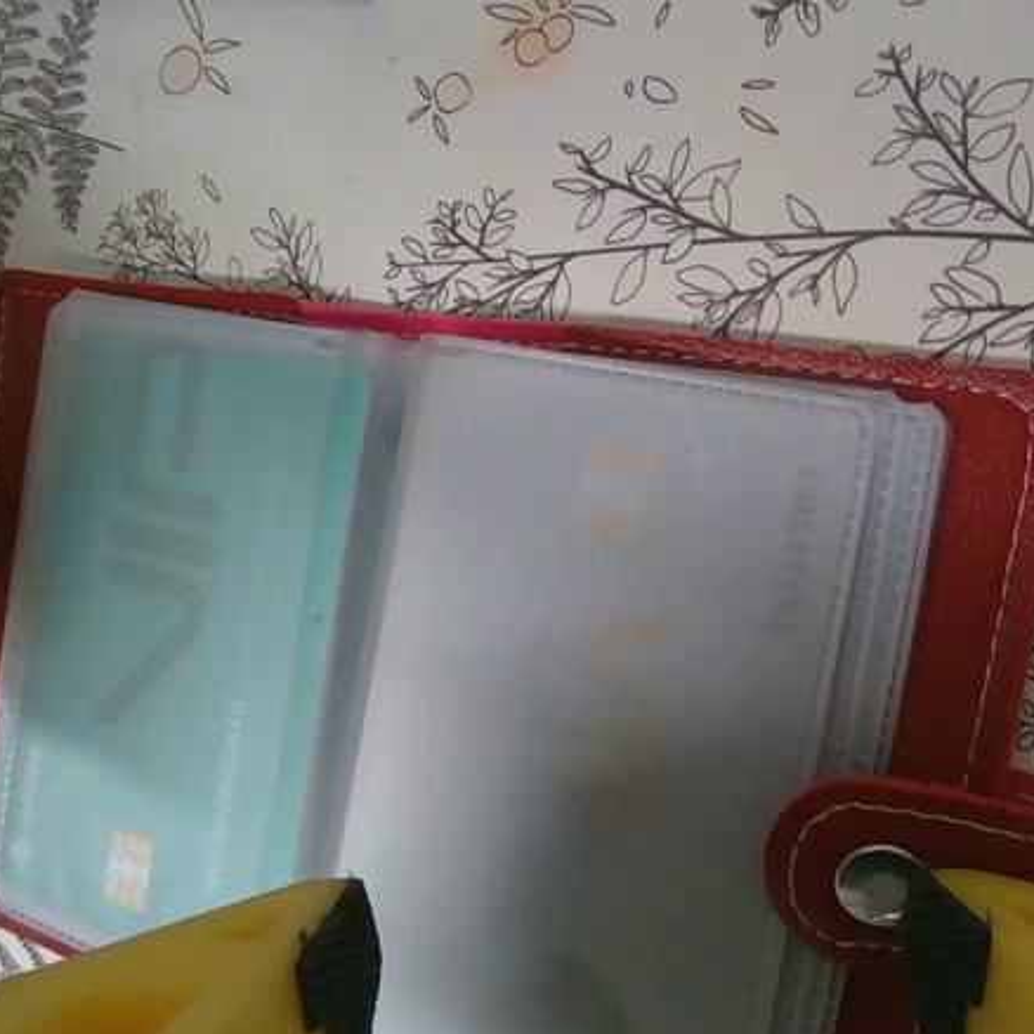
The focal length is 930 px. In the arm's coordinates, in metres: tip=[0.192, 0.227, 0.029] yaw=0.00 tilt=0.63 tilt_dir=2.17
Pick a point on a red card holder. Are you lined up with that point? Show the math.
Red card holder: at (950, 801)
Going straight down, the gripper lands at: (672, 896)
Error right in the image ≈ 0.030 m
Error up in the image ≈ 0.012 m
Image right, in the arm's axes = (cos(yaw), sin(yaw)) = (cos(0.00), sin(0.00)) = (1.000, 0.000)
Image up, in the arm's axes = (-sin(yaw), cos(yaw)) = (0.000, 1.000)
Move = error right * image right + error up * image up = 0.030 * (1.000, 0.000) + 0.012 * (0.000, 1.000) = (0.030, 0.012) m
Target = tip + move = (0.192, 0.227) + (0.030, 0.012) = (0.222, 0.239) m
Length of the move = sqrt(0.030^2 + 0.012^2) = 0.032 m
Lined up (within 0.02 m)? 0.032 >= 0.02, so no
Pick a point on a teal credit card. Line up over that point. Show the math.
Teal credit card: at (194, 437)
Going straight down, the gripper lands at: (672, 896)
Error right in the image ≈ -0.067 m
Error up in the image ≈ 0.057 m
Image right, in the arm's axes = (cos(yaw), sin(yaw)) = (cos(0.00), sin(0.00)) = (1.000, 0.000)
Image up, in the arm's axes = (-sin(yaw), cos(yaw)) = (0.000, 1.000)
Move = error right * image right + error up * image up = -0.067 * (1.000, 0.000) + 0.057 * (0.000, 1.000) = (-0.067, 0.057) m
Target = tip + move = (0.192, 0.227) + (-0.067, 0.057) = (0.125, 0.284) m
Length of the move = sqrt((-0.067)^2 + 0.057^2) = 0.088 m
Lined up before moving (within 0.02 m)? 0.088 >= 0.02, so no
